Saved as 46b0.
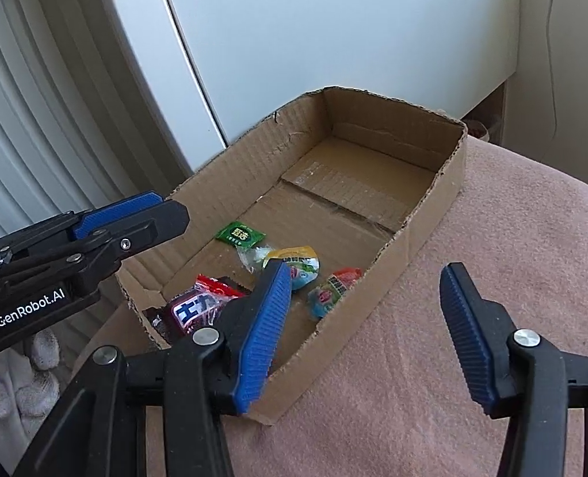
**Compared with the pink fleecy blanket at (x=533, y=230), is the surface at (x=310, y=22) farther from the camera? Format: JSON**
{"estimate": true}

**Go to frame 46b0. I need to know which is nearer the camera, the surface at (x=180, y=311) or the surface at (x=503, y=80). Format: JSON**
{"estimate": "surface at (x=180, y=311)"}

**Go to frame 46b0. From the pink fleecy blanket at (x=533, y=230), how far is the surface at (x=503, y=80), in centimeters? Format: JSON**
{"estimate_cm": 49.7}

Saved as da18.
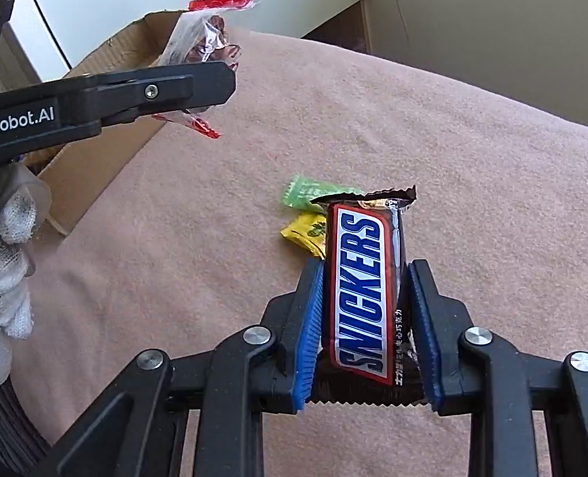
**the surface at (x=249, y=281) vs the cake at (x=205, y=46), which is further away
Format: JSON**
{"estimate": "surface at (x=249, y=281)"}

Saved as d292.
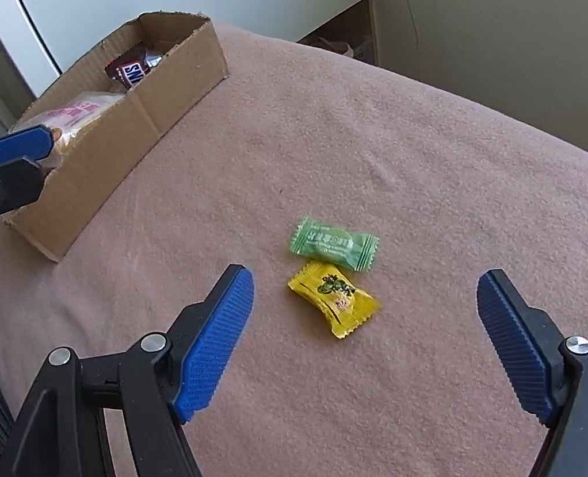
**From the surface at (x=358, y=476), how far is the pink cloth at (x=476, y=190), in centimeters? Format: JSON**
{"estimate_cm": 17.5}

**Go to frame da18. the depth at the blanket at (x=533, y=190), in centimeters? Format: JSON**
{"estimate_cm": 17.8}

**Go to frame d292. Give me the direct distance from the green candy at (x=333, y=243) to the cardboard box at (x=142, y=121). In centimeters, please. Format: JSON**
{"estimate_cm": 19.3}

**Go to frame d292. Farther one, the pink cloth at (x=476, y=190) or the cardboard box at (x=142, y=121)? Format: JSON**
{"estimate": "cardboard box"}

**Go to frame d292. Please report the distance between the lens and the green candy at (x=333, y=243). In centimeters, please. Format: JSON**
{"estimate_cm": 19.9}

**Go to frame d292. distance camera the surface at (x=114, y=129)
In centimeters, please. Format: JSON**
{"estimate_cm": 24.8}

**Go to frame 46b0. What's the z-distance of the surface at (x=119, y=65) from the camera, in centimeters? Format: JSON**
{"estimate_cm": 31.7}

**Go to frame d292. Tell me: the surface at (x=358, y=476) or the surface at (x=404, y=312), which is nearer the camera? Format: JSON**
{"estimate": "surface at (x=358, y=476)"}

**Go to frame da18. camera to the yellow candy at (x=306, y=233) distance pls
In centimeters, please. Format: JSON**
{"estimate_cm": 20.2}

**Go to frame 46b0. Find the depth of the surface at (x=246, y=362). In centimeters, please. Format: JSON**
{"estimate_cm": 8.1}

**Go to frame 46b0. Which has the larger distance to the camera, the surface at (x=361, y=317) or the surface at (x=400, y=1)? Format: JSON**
{"estimate": "surface at (x=400, y=1)"}

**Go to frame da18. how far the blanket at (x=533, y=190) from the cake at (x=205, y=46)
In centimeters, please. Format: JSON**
{"estimate_cm": 20.0}

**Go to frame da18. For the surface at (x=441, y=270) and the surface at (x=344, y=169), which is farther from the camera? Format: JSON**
{"estimate": "surface at (x=344, y=169)"}

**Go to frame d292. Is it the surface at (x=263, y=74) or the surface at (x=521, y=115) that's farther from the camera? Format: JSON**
{"estimate": "surface at (x=521, y=115)"}

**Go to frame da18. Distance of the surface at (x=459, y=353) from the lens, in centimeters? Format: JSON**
{"estimate_cm": 7.5}

